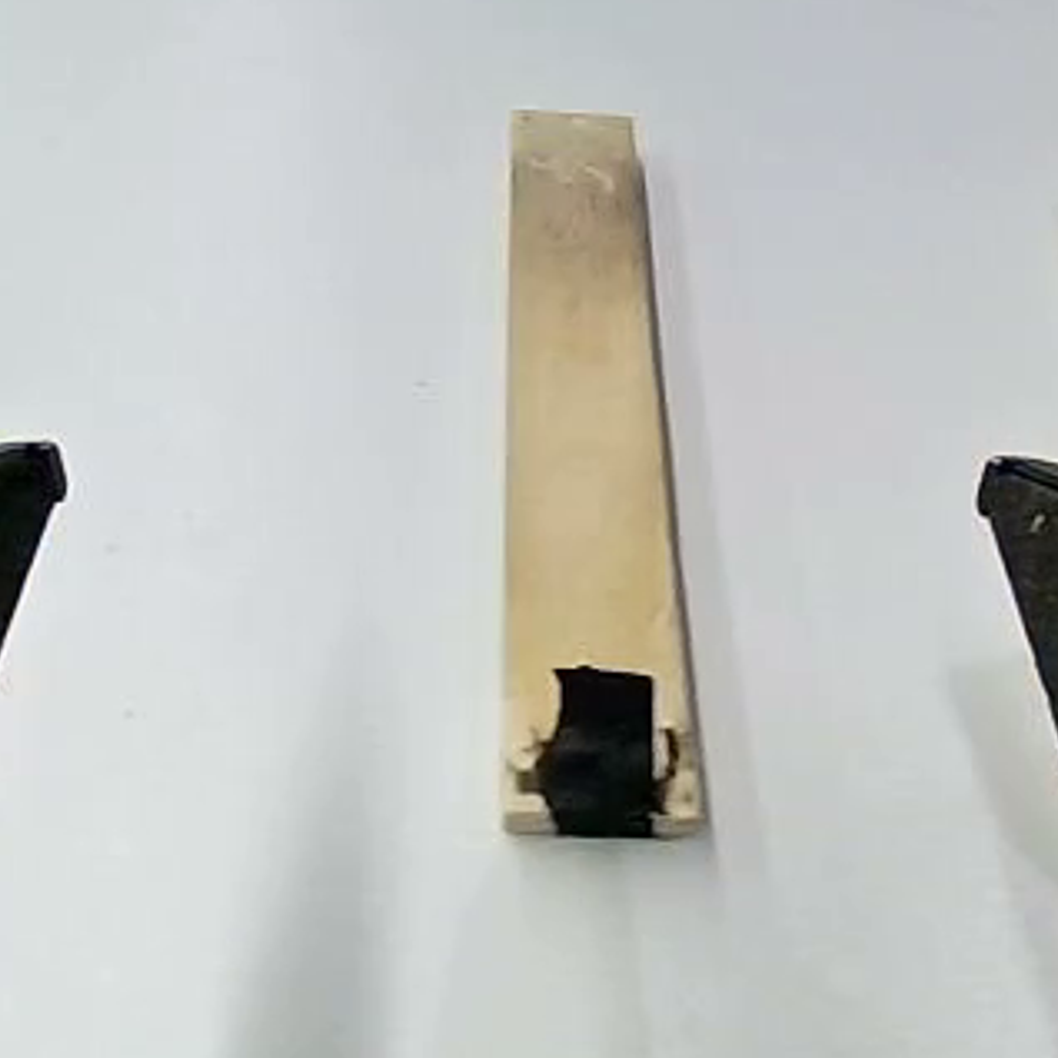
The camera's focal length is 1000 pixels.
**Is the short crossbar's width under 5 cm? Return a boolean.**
true

